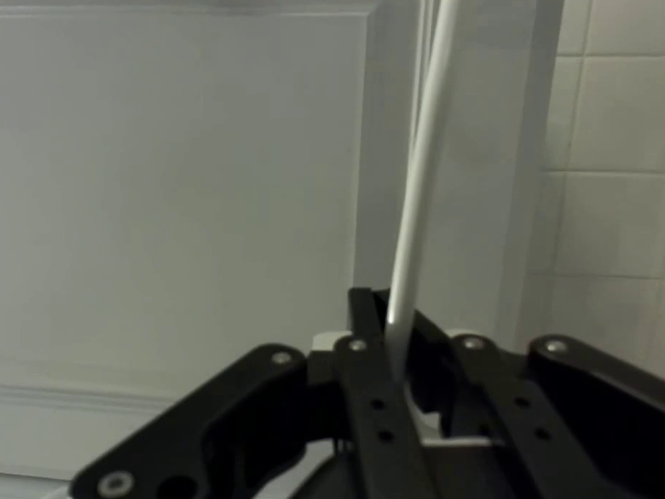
What distance is pixel (163, 257) from the camera at? Reply in plain English.
Answer: Somewhere near 0.298 metres.
From the camera, how far is pixel (251, 82)? Reply in plain English.
Answer: Around 0.268 metres.
How much greater is the camera distance to pixel (148, 368) than to pixel (500, 161)? Reply in plain English.
Answer: Just about 0.050 metres.
Is it pixel (88, 401) or pixel (638, 76) that's farther from the camera? Reply in plain English.
Answer: Looks like pixel (638, 76).
Range to pixel (118, 329)? Reply in plain English.
Answer: I'd estimate 0.314 metres.
